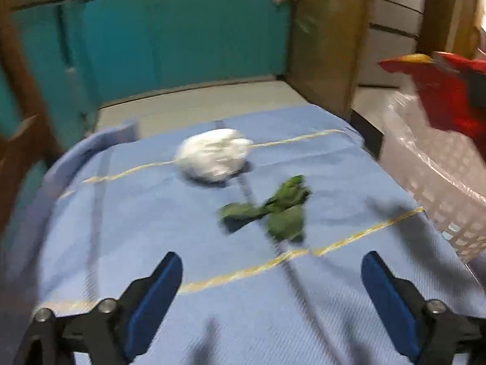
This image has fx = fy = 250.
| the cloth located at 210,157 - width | 0.07 m |
